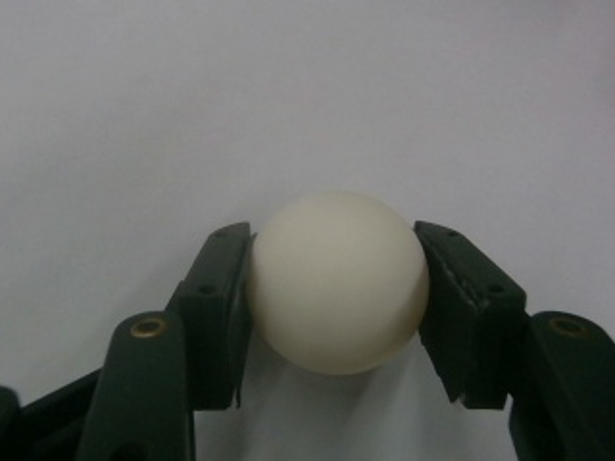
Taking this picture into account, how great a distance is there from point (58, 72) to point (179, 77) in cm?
4.1

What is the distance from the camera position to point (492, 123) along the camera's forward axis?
16.4cm

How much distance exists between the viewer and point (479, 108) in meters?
0.167

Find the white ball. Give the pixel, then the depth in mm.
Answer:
(337, 281), 75 mm

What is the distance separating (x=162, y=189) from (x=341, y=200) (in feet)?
0.214

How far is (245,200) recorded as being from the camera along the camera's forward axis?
0.422 ft

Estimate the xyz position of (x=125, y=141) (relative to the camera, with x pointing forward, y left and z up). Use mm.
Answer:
(132, 59, 29)

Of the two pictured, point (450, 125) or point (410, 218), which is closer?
point (410, 218)

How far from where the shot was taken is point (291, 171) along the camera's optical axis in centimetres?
13.7

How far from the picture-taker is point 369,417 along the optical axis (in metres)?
0.104

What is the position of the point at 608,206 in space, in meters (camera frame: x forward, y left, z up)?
(0.152, -0.107, 0.009)

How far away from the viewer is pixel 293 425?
10.0cm

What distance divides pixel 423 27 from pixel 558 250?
0.112 metres

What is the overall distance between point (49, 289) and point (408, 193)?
0.110 metres

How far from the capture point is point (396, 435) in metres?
0.103

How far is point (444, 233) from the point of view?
0.094 m

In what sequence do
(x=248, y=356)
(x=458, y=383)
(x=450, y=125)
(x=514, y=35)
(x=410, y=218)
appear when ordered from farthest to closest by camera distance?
(x=514, y=35) → (x=450, y=125) → (x=410, y=218) → (x=248, y=356) → (x=458, y=383)

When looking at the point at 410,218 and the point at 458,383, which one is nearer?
the point at 458,383
